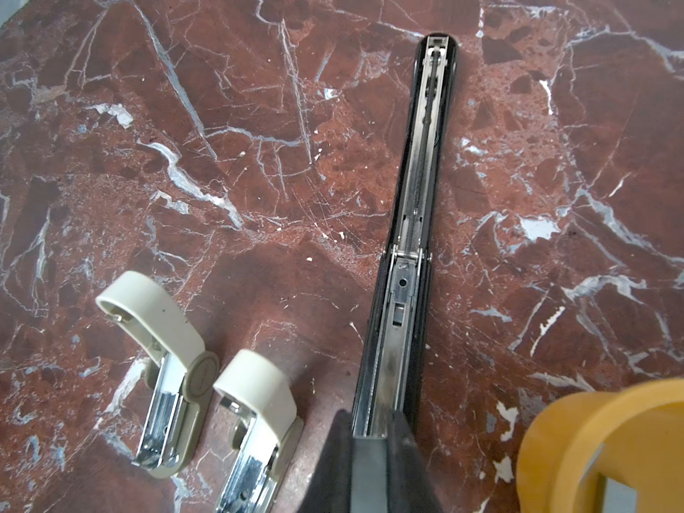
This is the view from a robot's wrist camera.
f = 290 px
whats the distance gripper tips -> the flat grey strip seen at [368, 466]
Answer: Approx. 1.6 cm
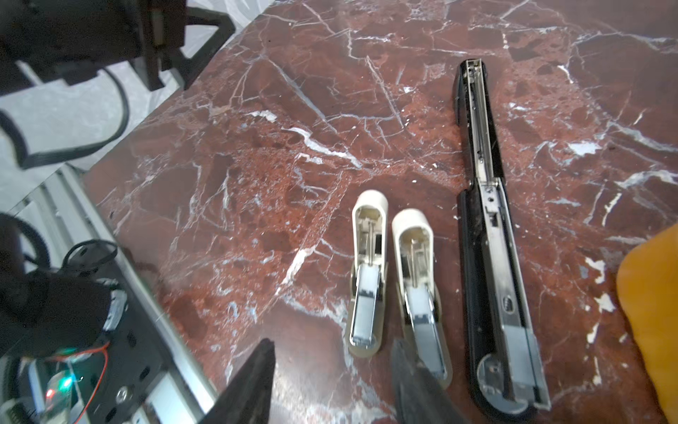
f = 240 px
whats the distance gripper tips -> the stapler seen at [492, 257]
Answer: Approx. 12.7 cm
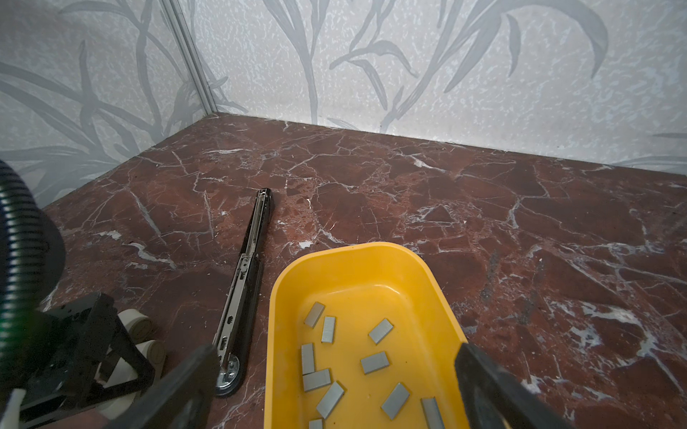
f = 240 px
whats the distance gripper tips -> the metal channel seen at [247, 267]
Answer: Approx. 24.9 cm
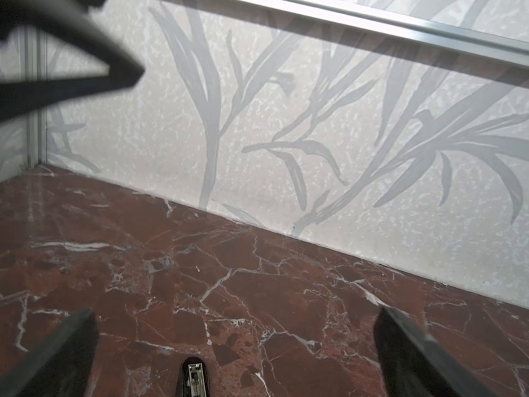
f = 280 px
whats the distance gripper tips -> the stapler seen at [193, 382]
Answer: Approx. 21.7 cm
